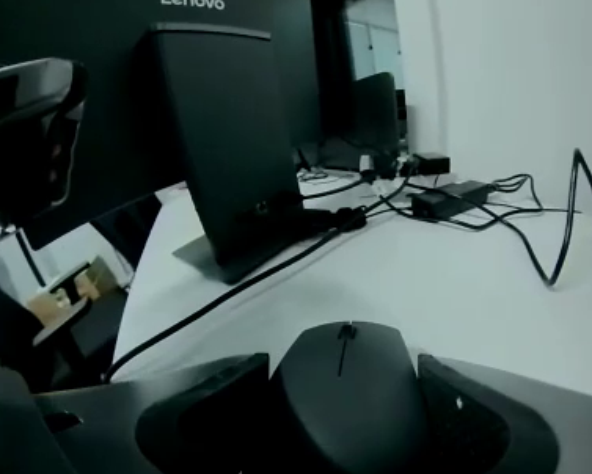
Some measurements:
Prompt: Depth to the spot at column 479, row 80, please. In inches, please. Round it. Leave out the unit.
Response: 14

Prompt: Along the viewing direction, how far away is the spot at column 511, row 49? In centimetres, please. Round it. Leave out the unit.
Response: 26

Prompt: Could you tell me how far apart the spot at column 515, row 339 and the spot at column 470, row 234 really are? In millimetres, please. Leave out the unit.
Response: 166

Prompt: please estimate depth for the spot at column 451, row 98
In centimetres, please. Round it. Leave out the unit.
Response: 42

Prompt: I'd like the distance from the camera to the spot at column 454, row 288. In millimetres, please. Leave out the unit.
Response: 180

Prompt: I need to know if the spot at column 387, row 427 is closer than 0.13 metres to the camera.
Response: Yes.

